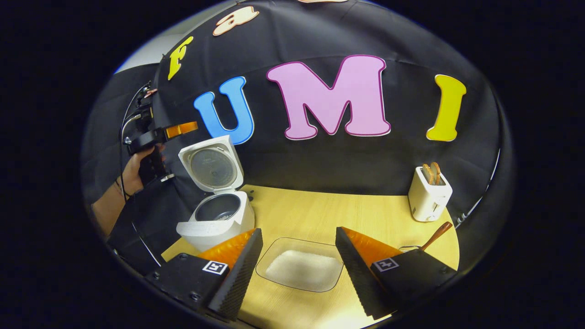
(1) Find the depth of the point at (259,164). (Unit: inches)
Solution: It's roughly 27.5 inches from the lens.
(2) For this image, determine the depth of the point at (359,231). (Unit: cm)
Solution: It's about 47.6 centimetres away.
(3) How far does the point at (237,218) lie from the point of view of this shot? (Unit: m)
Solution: I'd say 0.443 metres.
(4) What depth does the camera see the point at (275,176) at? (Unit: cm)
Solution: Estimated at 73.2 centimetres.
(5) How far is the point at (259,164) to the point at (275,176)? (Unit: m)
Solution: I get 0.105 metres.
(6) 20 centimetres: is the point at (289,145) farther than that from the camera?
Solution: yes
